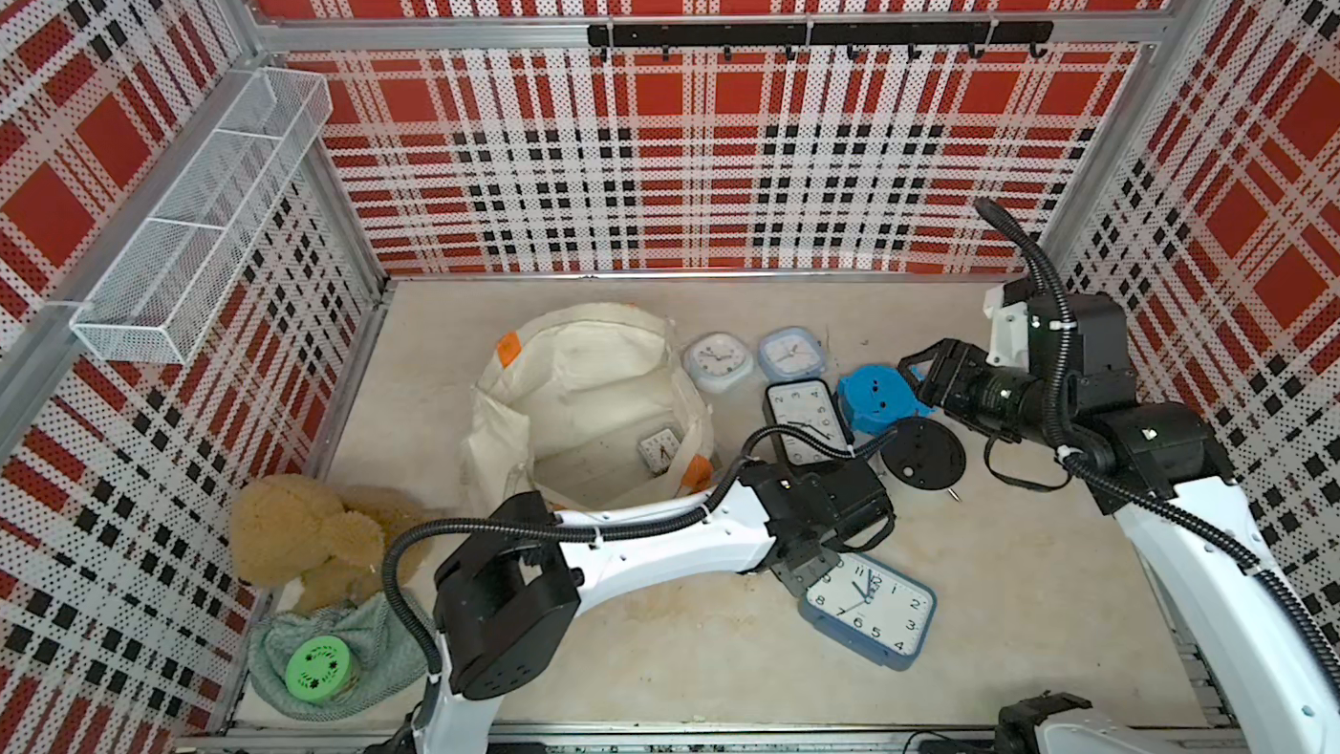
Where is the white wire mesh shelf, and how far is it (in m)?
(157, 302), 0.694 m
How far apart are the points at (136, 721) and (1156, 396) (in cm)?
129.3
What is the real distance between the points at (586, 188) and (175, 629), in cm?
79.4
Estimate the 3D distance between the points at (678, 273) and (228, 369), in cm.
71.0
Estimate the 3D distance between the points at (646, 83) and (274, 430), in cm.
71.6
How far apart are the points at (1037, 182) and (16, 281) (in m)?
1.278
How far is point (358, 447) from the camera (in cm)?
102.9
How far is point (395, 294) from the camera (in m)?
1.228
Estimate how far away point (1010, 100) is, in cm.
101.4
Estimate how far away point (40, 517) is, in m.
0.620
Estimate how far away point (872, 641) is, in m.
0.812
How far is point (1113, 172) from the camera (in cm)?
105.6
